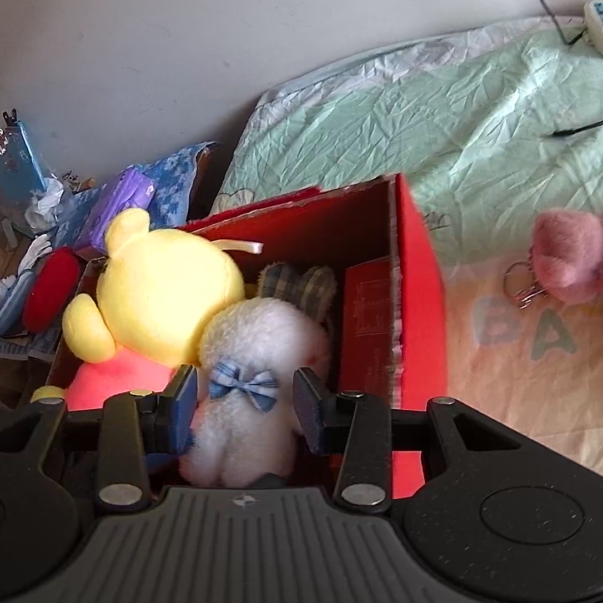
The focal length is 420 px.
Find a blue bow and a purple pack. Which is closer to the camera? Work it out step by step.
Blue bow: at (262, 387), depth ≈ 21.4 cm
Purple pack: at (130, 189), depth ≈ 64.2 cm
Comparison: 21.4 < 64.2
Answer: blue bow
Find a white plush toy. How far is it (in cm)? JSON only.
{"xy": [256, 342], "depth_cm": 22.5}
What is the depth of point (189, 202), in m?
0.627
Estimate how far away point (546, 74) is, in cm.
32.0
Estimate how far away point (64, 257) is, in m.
0.679
